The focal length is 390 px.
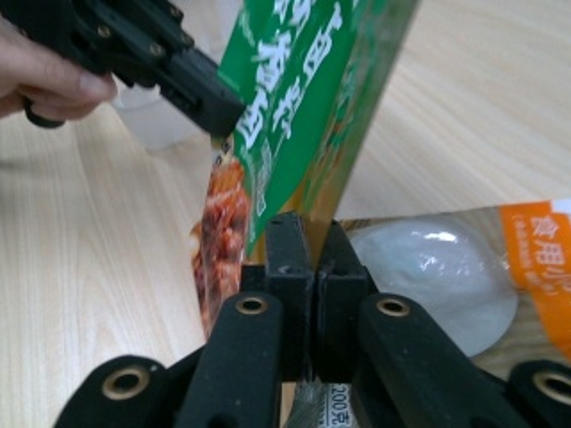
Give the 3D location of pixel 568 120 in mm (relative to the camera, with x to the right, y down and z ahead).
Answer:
(209, -70, 301)

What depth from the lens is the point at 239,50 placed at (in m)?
0.17

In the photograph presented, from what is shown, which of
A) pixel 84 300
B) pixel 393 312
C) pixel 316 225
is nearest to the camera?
pixel 393 312

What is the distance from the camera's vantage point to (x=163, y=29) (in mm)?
182

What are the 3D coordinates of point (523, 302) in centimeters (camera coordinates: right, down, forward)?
(10.8, 4.0, 18.2)

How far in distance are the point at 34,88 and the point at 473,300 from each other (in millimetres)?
238

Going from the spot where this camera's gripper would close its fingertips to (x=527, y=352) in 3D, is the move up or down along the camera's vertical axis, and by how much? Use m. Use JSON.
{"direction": "down", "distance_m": 0.050}

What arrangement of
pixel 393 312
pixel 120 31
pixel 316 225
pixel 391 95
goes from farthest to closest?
pixel 391 95, pixel 120 31, pixel 316 225, pixel 393 312

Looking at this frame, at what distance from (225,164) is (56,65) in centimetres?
8.8

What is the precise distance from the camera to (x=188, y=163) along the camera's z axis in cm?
31.6

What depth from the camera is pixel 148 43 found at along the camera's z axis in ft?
0.55

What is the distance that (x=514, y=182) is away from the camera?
0.27 m

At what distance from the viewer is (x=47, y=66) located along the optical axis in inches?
6.59

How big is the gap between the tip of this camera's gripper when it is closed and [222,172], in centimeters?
8.7

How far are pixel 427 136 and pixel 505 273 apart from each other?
13.7cm

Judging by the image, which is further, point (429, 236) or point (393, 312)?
point (429, 236)

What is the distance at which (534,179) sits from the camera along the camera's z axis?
0.27 m

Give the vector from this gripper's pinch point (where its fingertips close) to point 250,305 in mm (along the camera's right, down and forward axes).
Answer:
(-8, 10, -42)

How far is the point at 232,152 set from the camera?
0.598ft

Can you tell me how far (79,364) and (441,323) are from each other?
0.20 meters

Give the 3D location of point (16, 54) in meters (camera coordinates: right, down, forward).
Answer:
(-0.120, -0.071, 0.165)

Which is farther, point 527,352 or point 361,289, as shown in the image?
point 527,352

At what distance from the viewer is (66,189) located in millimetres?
313

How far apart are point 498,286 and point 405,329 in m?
0.16

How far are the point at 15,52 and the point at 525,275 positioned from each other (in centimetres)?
26.5

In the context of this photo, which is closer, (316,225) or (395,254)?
(316,225)

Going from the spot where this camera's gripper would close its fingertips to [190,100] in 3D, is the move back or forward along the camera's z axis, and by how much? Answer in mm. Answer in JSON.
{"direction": "forward", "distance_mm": 67}
